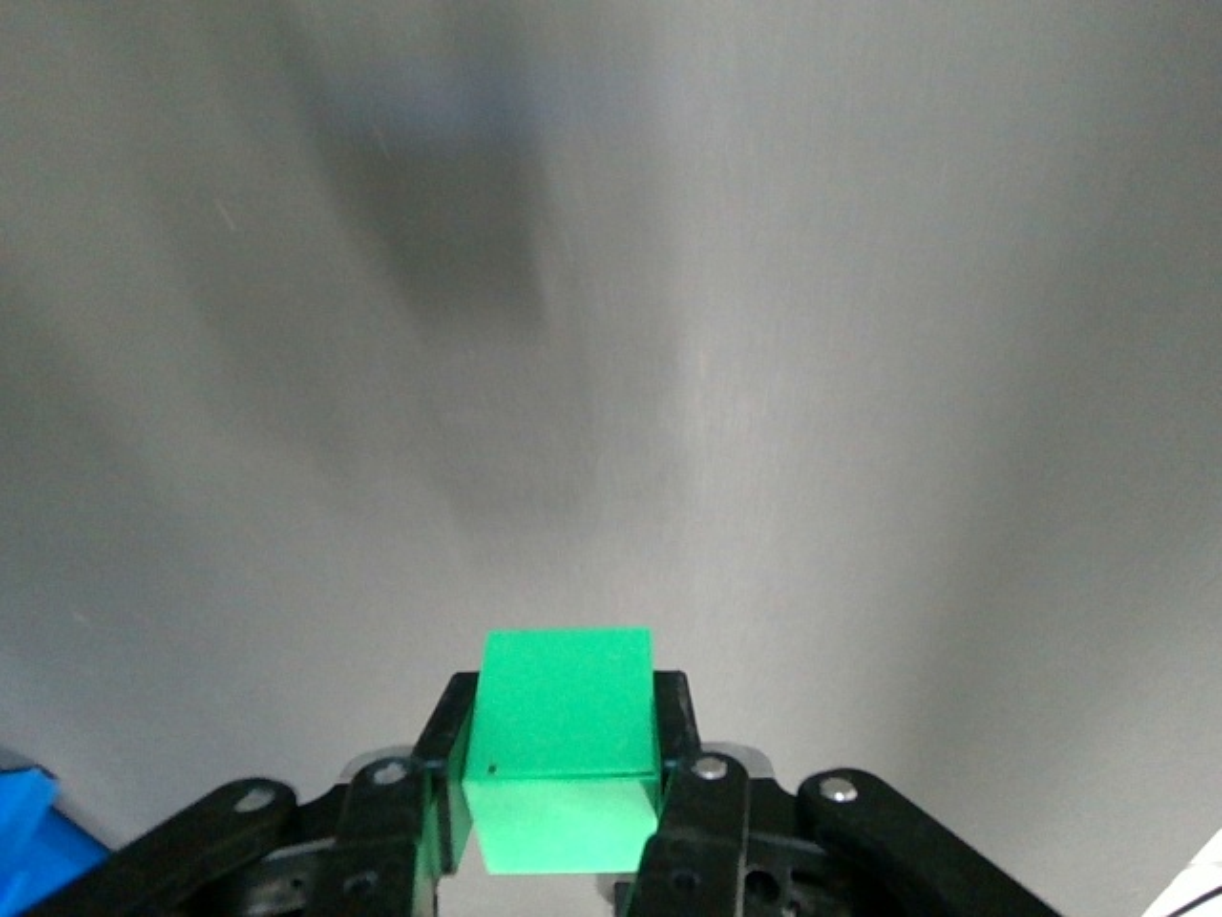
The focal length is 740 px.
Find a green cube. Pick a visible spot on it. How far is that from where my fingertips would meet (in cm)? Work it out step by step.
Where the fingertips would meet: at (570, 746), depth ≈ 16.4 cm
Green cube: at (562, 747), depth ≈ 13.1 cm
Ahead = object depth - fingertip depth = 13.1 - 16.4 = -3.3 cm
Right of the fingertips ≈ 0.1 cm
Down from the fingertips ≈ -1.2 cm
Distance = √(ahead² + right² + down²) = √((-3.3)² + 0.1² + (-1.2)²) = 3.5 cm
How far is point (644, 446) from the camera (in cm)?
24.3
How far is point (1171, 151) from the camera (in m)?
0.192
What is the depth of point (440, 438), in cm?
23.8
